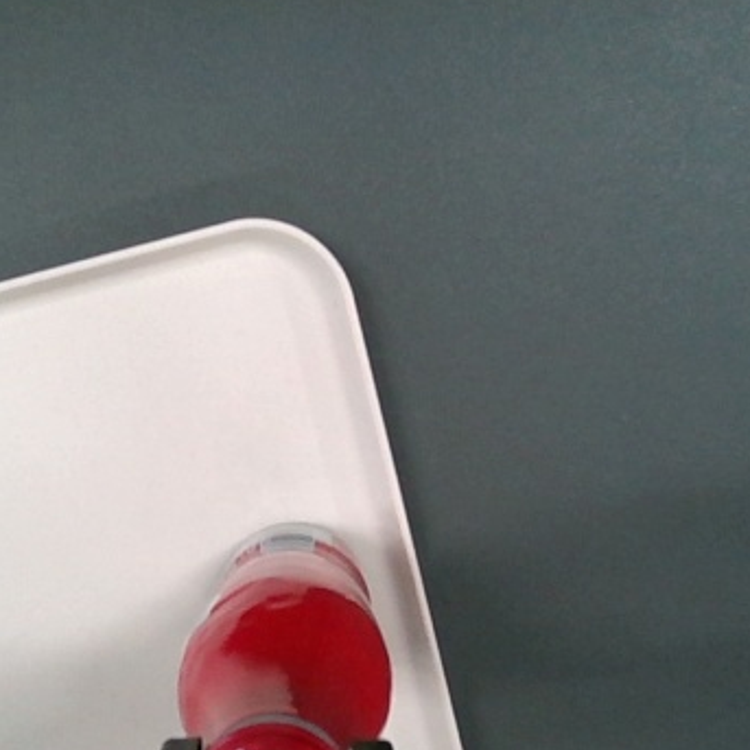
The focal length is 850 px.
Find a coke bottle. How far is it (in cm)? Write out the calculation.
Position in the image: (283, 672)
Edge pixels: (184, 725), (381, 725)
Apparent size = 381 - 184 = 197 px
True size: about 4.1 cm
Depth = focal length * true size / apparent size = 850 * 4.1 / 197 = 17.7 cm
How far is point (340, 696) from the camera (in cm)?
17.1
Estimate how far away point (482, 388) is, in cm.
30.4
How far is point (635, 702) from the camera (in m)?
0.32
